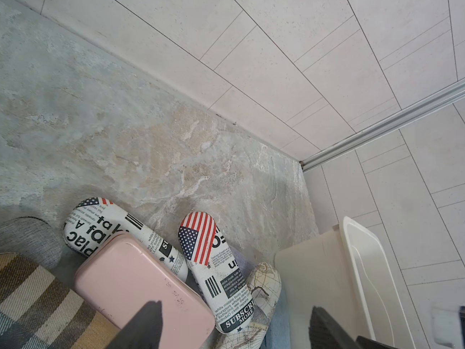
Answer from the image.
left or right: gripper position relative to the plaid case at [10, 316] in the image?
right

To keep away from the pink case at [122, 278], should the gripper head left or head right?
right

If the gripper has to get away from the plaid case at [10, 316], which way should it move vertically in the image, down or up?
up

